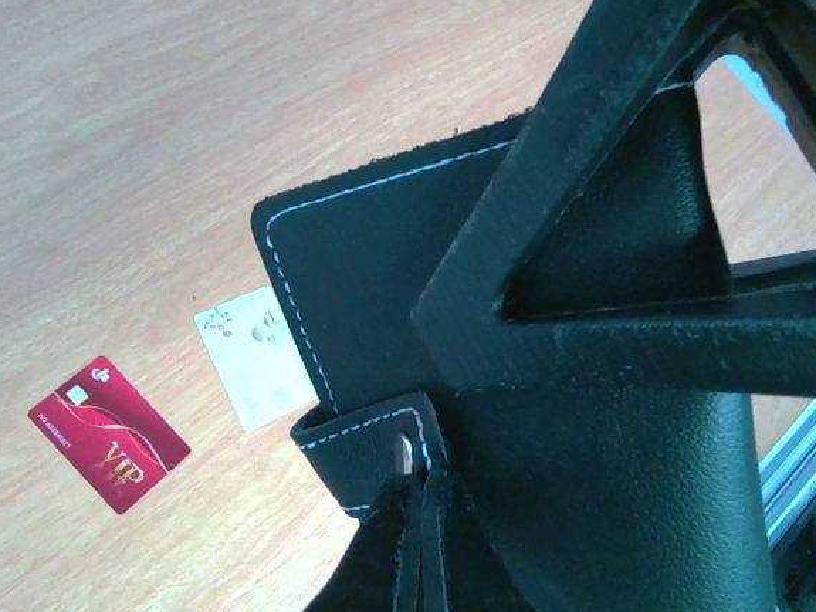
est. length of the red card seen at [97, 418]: 8.5 cm
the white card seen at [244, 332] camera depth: 37.2 cm
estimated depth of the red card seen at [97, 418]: 33.9 cm
